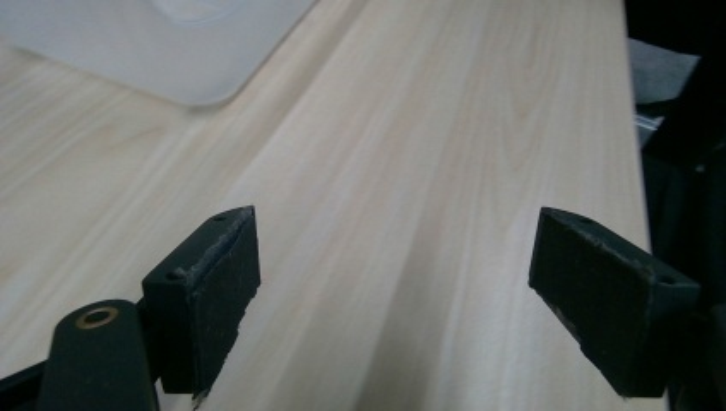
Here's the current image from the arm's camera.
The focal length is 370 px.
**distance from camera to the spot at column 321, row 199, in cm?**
It's roughly 16.6 cm from the lens.

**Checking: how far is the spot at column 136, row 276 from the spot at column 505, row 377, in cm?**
Roughly 14.1 cm in a straight line.

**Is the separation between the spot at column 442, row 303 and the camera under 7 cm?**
no

